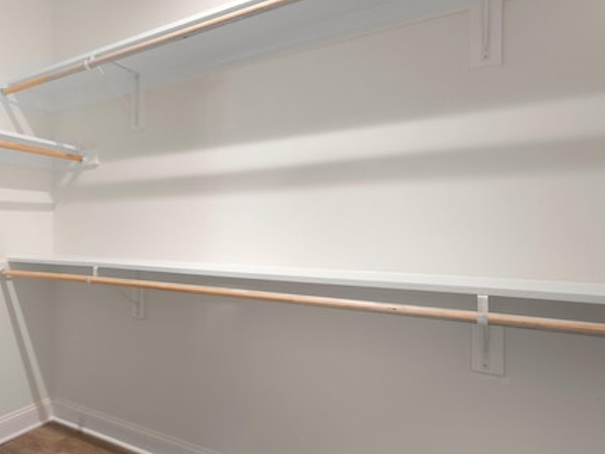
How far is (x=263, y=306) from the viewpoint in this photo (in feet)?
4.97

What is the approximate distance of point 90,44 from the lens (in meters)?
1.96

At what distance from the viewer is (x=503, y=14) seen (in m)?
1.26

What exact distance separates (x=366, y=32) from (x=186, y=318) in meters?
1.37

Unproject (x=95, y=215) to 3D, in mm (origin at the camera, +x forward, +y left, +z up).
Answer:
(1896, 1137, 64)

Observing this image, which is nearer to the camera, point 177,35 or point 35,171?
point 177,35

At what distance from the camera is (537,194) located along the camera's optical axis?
122 centimetres

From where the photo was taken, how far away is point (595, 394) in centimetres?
115

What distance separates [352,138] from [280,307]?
0.71m

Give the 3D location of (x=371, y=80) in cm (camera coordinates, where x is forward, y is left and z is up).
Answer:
(140, -23, 52)

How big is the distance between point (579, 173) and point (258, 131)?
1.07 meters

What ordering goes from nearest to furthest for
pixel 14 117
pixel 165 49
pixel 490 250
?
pixel 490 250
pixel 165 49
pixel 14 117

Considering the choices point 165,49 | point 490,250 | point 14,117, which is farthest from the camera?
point 14,117

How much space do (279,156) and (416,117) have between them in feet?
1.69

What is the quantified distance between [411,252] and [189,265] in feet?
2.75

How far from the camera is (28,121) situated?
6.38ft

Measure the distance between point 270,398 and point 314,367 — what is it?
0.79 feet

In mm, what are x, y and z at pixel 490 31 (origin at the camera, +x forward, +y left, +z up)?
(1263, -560, 593)

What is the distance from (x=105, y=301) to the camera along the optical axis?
1.84m

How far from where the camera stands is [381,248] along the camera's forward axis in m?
1.36

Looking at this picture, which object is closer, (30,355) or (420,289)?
(420,289)

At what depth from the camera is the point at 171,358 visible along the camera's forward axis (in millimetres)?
1670

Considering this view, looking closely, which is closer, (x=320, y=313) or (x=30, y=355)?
(x=320, y=313)
